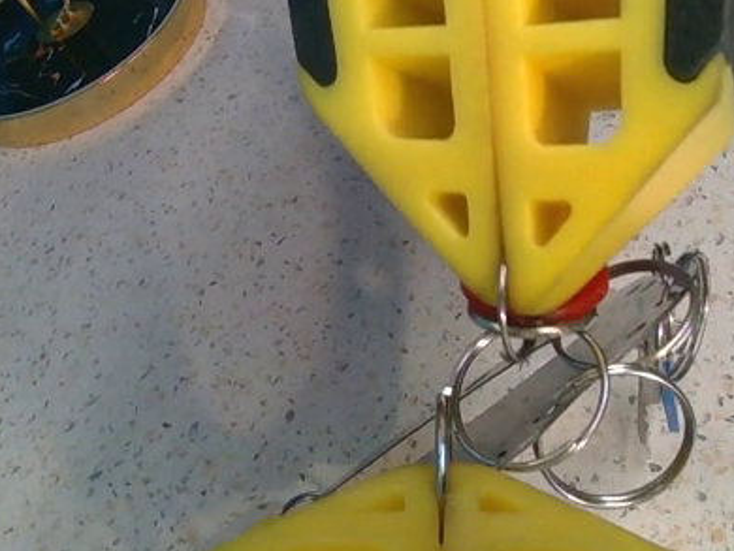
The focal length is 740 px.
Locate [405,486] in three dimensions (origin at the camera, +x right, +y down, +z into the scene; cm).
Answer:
(0.5, 2.4, 8.4)

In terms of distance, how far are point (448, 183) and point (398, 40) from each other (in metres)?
0.018

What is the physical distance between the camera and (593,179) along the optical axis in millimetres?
79

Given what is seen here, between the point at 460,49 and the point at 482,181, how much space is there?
0.015 m

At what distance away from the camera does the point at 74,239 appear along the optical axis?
34.6cm

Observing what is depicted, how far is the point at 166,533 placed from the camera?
24.8 centimetres

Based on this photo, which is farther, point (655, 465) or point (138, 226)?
point (138, 226)

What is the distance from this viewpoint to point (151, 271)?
0.318m

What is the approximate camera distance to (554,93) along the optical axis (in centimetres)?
8.3

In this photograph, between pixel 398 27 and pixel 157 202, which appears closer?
pixel 398 27

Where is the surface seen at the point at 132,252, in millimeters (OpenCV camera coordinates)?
(-101, -10, 328)

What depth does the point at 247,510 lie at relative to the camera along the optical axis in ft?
0.796

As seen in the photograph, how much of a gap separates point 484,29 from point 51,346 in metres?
0.281

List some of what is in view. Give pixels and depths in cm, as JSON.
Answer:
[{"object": "red key", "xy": [590, 298], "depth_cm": 9.5}]

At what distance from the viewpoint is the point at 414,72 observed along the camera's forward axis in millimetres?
88

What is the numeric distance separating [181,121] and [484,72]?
12.35 inches

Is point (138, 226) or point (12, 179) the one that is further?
point (12, 179)

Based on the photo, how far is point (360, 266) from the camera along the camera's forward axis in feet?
0.923
